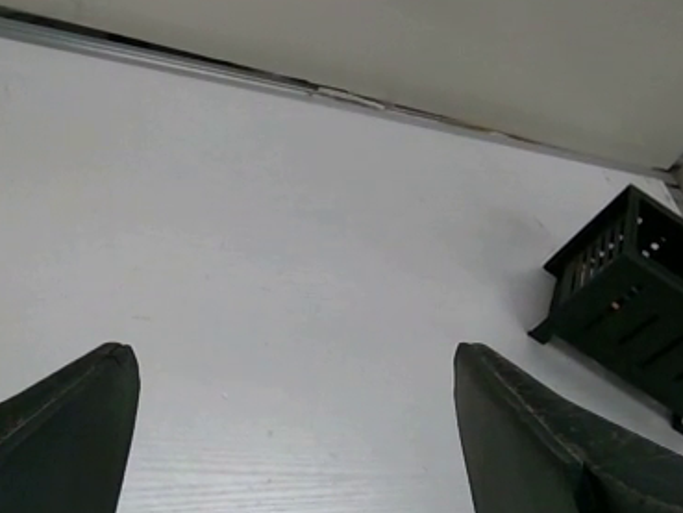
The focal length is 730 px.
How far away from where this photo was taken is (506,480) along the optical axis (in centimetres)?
10.8

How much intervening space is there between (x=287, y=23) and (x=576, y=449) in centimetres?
67.5

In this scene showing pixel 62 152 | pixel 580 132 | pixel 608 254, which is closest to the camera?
pixel 62 152

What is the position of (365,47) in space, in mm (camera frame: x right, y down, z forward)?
(24, -215, 754)

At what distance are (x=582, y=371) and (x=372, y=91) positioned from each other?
0.366 metres

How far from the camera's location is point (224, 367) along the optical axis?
51.4 centimetres

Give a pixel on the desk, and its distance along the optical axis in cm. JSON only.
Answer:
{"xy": [261, 250], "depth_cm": 59.5}

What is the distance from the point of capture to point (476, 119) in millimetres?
869

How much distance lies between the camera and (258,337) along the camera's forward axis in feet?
1.774

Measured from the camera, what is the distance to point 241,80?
2.331ft

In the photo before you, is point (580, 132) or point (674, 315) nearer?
point (674, 315)

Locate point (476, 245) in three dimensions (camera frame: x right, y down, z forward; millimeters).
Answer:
(132, -11, 718)

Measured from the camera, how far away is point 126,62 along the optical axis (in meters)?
0.661

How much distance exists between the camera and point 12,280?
0.482 meters

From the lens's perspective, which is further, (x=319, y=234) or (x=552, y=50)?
(x=552, y=50)

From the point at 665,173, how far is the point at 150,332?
0.799 metres

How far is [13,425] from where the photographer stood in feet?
0.319

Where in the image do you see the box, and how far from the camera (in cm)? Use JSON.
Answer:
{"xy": [669, 315], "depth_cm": 60.1}

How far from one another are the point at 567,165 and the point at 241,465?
58.6 centimetres
